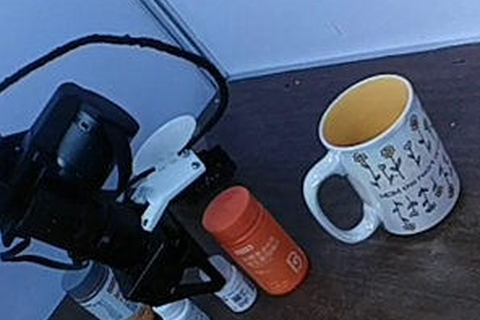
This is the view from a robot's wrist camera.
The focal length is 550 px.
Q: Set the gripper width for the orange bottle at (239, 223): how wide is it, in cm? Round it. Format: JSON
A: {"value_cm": 5}
